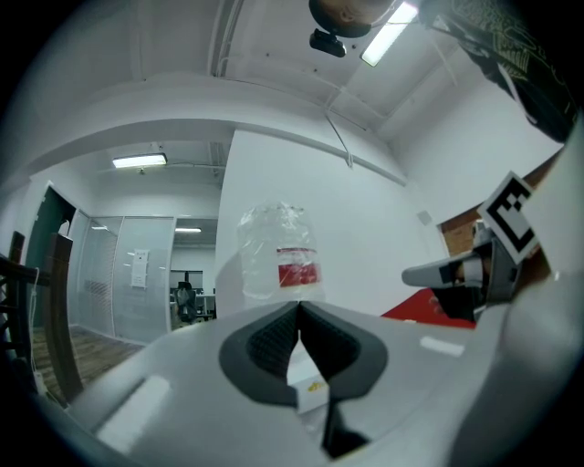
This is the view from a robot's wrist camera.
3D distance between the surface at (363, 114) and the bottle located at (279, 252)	99 in
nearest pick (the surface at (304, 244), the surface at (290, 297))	the surface at (290, 297)
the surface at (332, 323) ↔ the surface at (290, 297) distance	10 in
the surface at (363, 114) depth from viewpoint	63 in
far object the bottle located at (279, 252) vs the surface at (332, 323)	the bottle located at (279, 252)
